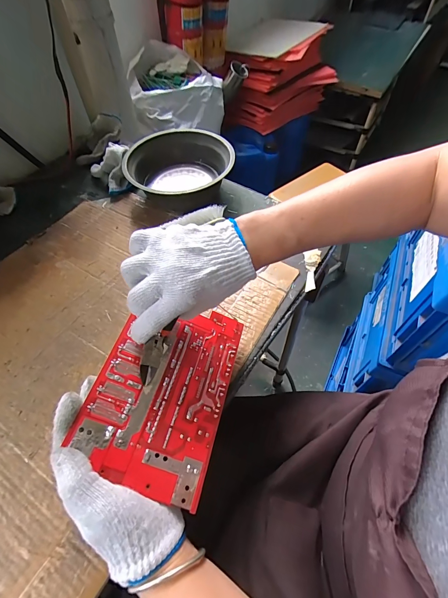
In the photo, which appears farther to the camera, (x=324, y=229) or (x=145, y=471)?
(x=324, y=229)

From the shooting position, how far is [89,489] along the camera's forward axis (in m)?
0.230

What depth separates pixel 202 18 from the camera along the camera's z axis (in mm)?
984

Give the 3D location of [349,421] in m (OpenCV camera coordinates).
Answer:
(0.174, 0.170, 0.418)

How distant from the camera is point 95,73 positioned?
0.716 meters

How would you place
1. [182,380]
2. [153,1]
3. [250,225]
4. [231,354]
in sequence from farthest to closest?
1. [153,1]
2. [231,354]
3. [182,380]
4. [250,225]

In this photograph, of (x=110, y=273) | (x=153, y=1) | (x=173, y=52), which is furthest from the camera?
(x=173, y=52)

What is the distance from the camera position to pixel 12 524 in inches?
11.24

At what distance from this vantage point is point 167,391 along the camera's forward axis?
0.307m

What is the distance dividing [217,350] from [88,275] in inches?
9.56

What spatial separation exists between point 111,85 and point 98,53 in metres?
0.071

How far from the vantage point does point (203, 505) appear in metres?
0.401

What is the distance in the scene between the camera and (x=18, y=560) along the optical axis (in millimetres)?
271

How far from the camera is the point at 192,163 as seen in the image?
1.925ft

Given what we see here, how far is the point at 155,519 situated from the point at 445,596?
0.195m

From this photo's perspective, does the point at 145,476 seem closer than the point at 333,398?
Yes

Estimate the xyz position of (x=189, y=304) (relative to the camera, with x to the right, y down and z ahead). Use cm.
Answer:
(-3.1, 0.5, 26.9)

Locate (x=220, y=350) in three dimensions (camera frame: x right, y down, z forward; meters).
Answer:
(-0.004, 0.060, 0.349)

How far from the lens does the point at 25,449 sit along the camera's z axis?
324mm

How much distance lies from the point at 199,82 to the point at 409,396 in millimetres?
1019

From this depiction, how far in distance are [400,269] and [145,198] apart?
55.8cm

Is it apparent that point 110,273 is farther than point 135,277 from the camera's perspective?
Yes

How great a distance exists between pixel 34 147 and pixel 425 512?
789 mm
